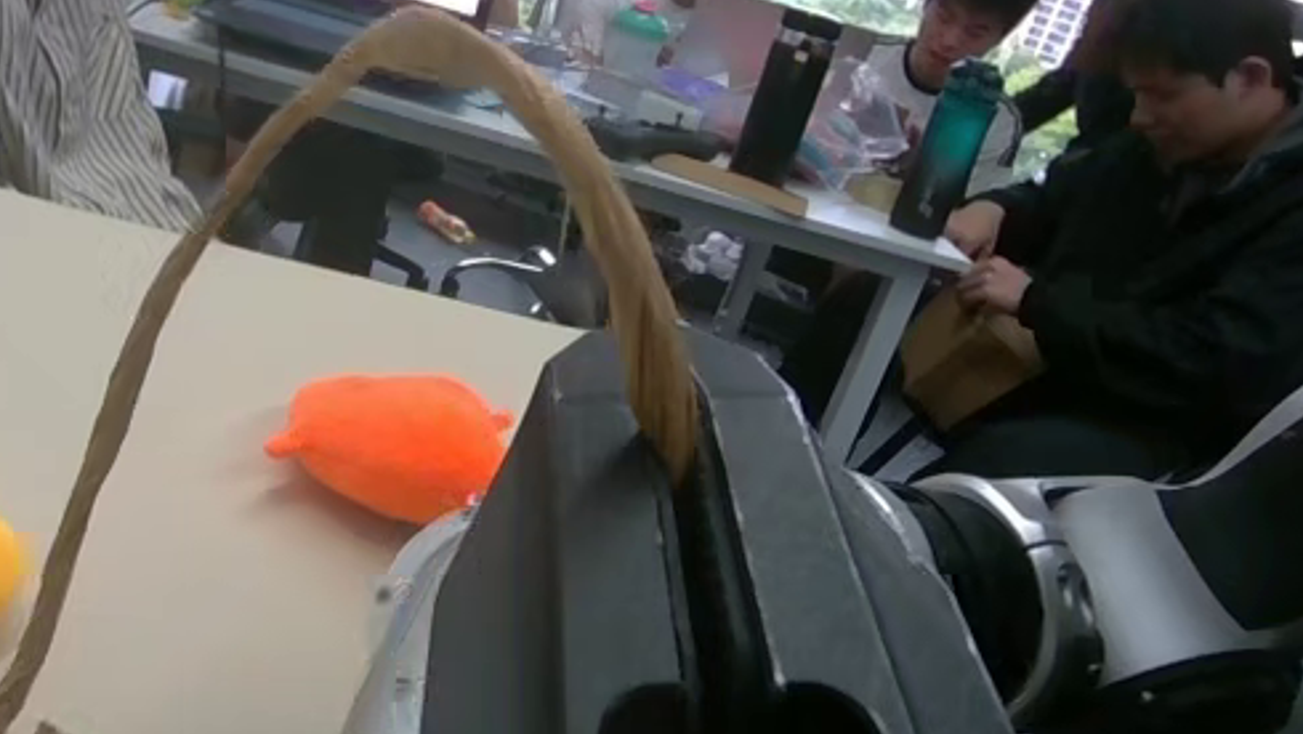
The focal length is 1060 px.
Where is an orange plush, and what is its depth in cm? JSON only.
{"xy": [408, 448], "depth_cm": 42.6}
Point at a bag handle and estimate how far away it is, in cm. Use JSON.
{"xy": [658, 357], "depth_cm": 7.3}
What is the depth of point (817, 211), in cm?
122.5
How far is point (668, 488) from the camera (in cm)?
7.0
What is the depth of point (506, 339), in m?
0.650
